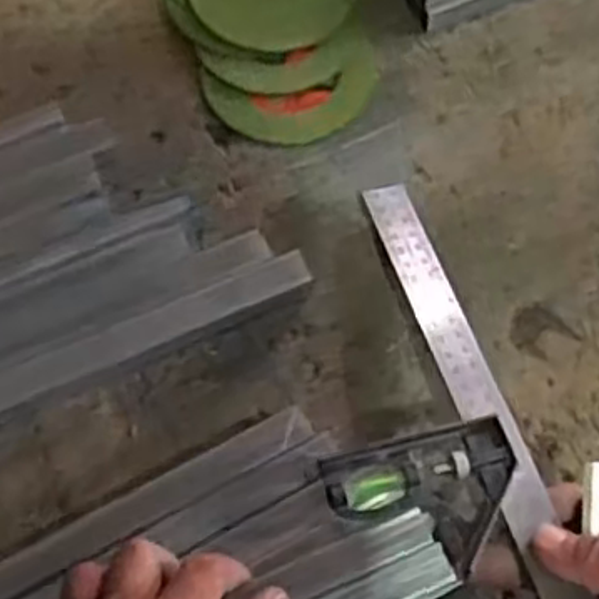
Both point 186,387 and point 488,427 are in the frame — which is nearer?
point 488,427

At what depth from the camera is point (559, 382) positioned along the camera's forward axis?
549 mm

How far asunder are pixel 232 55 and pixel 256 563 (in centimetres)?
30.7

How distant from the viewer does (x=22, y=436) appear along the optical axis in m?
0.552

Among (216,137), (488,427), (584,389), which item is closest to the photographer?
(488,427)

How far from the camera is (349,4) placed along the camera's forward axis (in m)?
0.632

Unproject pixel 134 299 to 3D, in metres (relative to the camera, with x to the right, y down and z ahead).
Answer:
(-0.092, 0.000, 0.565)

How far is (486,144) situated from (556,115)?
0.045m

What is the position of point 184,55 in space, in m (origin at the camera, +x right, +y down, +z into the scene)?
(-0.070, -0.147, 0.629)

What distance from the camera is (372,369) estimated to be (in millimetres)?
558

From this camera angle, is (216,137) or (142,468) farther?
(216,137)

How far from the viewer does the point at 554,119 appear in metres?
0.603

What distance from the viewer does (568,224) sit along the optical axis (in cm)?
58.2

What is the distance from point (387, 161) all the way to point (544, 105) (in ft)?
0.325

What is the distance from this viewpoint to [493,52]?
0.621m

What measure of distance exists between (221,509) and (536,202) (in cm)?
25.3

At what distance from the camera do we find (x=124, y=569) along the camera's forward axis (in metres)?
0.458

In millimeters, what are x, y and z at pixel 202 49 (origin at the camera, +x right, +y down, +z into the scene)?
(-58, -150, 624)

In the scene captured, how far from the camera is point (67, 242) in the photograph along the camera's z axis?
0.575 meters

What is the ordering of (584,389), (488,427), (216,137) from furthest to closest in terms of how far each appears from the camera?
(216,137) > (584,389) > (488,427)

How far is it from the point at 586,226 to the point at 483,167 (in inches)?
2.73
